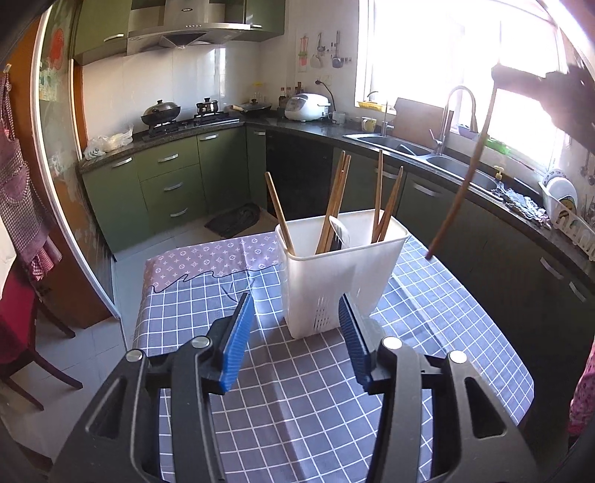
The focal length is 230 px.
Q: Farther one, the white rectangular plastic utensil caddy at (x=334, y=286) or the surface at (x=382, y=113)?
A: surface at (x=382, y=113)
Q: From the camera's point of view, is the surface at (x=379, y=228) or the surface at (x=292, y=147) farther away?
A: surface at (x=292, y=147)
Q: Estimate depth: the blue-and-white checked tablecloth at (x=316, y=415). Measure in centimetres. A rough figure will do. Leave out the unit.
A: 22
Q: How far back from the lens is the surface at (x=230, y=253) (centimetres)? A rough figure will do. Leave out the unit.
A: 45
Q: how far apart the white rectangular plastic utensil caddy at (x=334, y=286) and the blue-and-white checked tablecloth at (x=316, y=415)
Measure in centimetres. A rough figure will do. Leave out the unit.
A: 16
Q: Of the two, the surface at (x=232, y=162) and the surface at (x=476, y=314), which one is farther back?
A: surface at (x=232, y=162)
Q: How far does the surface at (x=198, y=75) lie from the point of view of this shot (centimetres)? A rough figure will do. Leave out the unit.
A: 151
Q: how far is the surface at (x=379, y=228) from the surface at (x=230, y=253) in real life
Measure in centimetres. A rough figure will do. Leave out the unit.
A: 30
